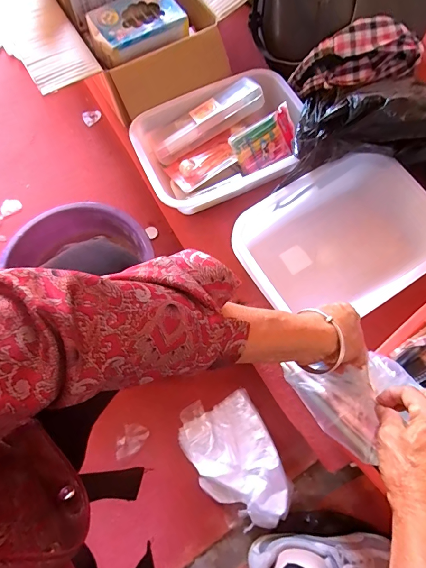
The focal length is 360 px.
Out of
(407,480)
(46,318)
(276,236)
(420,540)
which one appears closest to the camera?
(46,318)

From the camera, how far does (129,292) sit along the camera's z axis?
0.791 ft

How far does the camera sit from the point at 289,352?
32.4 centimetres

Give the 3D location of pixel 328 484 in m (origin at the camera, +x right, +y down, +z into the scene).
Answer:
(0.201, 0.350, 0.632)

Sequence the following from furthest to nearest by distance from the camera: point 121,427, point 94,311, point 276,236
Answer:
1. point 121,427
2. point 276,236
3. point 94,311

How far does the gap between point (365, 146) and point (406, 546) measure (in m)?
0.490

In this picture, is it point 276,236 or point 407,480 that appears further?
point 276,236

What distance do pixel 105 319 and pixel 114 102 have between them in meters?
0.577

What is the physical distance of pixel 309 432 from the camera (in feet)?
1.725

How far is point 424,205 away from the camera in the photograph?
0.589 metres

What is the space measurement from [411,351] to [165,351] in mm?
411

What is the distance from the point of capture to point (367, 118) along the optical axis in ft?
1.637

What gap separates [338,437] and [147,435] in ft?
1.311

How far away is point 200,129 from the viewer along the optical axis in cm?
63.5

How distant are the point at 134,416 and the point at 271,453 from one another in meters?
0.258

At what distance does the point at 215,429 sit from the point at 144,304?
1.611ft

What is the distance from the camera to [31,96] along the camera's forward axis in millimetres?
1025

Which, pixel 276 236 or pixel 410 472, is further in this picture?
pixel 276 236

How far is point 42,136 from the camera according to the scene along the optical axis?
99.3 centimetres

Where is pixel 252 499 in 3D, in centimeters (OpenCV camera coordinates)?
(6.3, 34.7, 58.4)

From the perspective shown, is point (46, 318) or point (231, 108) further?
point (231, 108)

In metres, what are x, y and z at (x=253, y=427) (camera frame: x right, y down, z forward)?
(0.071, 0.255, 0.645)

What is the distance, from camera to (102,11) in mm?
640
